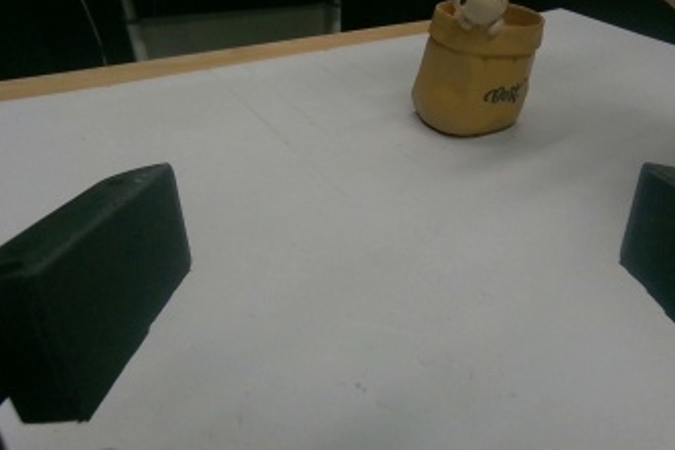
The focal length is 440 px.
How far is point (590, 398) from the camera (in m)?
0.163
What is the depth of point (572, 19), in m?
0.629
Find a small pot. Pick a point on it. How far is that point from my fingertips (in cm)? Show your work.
Where the fingertips would meet: pixel (403, 188), depth: about 10.8 cm
Small pot: pixel (477, 67), depth: about 28.6 cm
Ahead = object depth - fingertip depth = 28.6 - 10.8 = 17.8 cm
Right of the fingertips: about 5.6 cm
Down from the fingertips: about -8.6 cm
Total distance = sqrt(ahead^2 + right^2 + down^2) = sqrt(17.8^2 + 5.6^2 + (-8.6)^2) = 20.5 cm
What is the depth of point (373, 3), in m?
1.981
